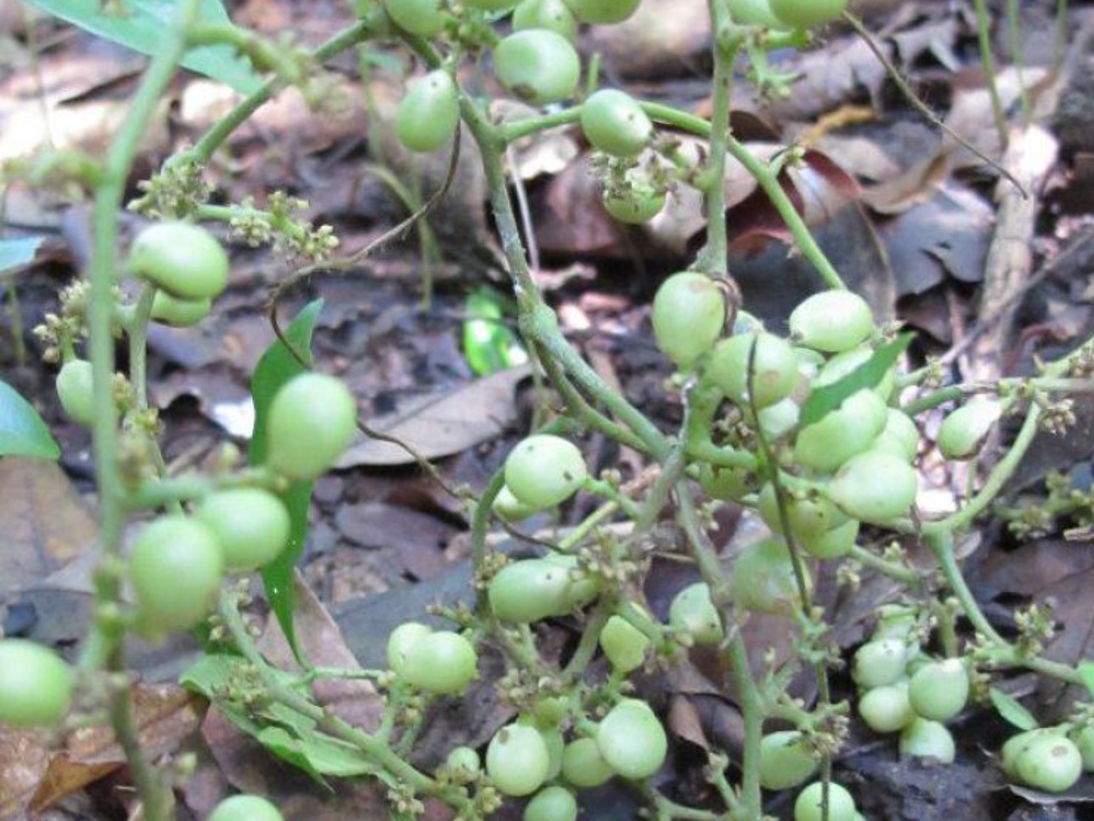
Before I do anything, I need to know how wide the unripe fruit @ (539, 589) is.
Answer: In reality, the unripe fruit @ (539, 589) is 0.8 centimetres wide.
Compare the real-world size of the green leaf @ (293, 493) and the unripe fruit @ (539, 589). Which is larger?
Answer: Going by longest dimension, the larger of the green leaf @ (293, 493) and the unripe fruit @ (539, 589) is the green leaf.
